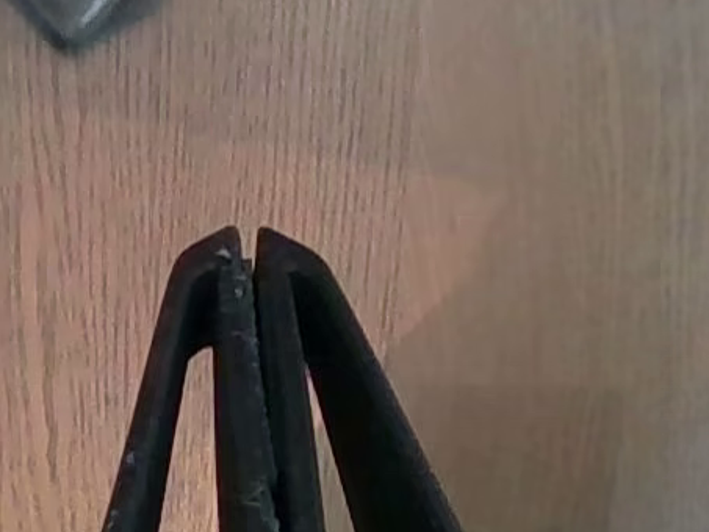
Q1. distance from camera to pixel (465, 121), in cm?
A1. 52.2

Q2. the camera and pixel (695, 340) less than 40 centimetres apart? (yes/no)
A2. no

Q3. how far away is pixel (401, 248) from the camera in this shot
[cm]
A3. 53.3

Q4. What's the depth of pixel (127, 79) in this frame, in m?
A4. 0.487

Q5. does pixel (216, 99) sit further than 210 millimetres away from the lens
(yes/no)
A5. yes

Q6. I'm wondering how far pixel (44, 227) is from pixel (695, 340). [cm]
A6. 34.2

